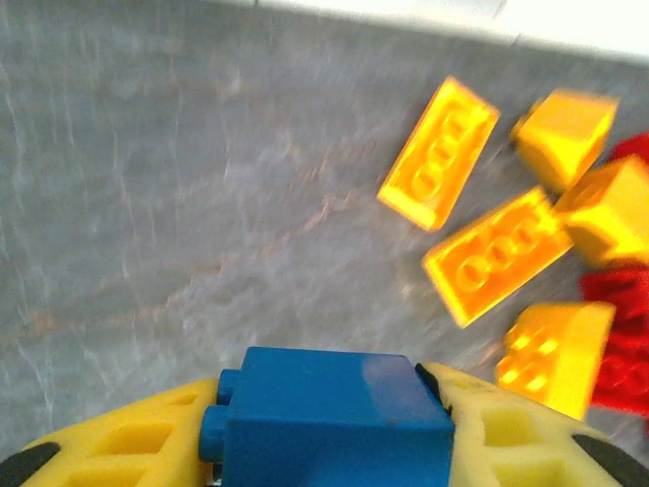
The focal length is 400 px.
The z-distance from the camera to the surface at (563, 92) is 0.219 m.
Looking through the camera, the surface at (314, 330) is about 0.173 m away.
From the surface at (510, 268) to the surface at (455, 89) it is 0.087 m.
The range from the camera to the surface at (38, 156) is 0.158 m.
